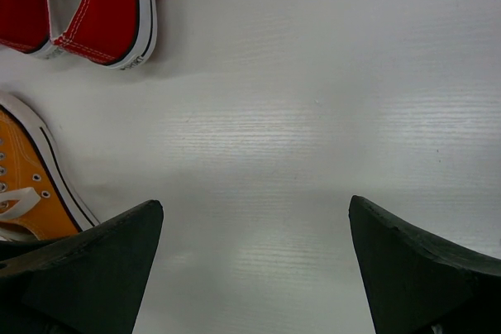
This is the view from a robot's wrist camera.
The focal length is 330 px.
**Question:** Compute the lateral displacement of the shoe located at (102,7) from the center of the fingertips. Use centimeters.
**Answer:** left 11cm

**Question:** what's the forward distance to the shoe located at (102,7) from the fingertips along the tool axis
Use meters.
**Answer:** about 0.16m

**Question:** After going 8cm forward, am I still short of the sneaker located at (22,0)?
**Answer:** yes

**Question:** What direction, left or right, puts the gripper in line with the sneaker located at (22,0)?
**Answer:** left

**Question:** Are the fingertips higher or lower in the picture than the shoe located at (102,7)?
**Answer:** lower

